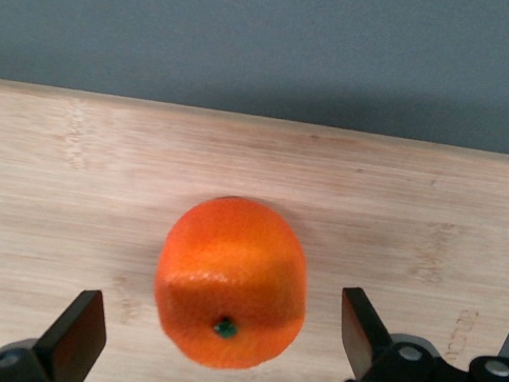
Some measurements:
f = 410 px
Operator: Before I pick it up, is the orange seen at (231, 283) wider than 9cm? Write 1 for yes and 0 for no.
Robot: 0
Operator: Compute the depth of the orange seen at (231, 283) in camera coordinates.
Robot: 154mm
